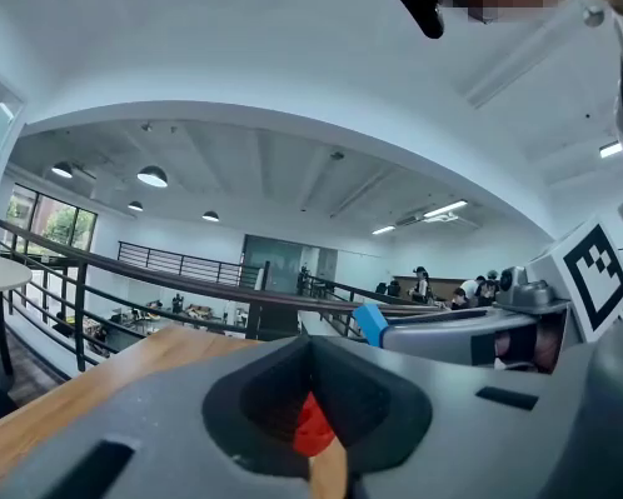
Of the two, the point at <344, 84> and the point at <178, 109>, which is closest to the camera? Format: JSON
=> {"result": "point at <178, 109>"}
Measure how far the point at <227, 295> and the point at <178, 109> are from each other. Measure in cm. Format: JSON
=> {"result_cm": 141.3}
Could you estimate how far the point at <392, 330> is from the camera? Measure in cm. Format: JSON
=> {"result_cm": 12.1}
How far off is the point at <363, 179> from whoever took this picture? Measure in cm. Format: JSON
=> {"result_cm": 451.8}
does the camera sit more than 60 cm from the point at <255, 89>
Format: JSON
=> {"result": true}
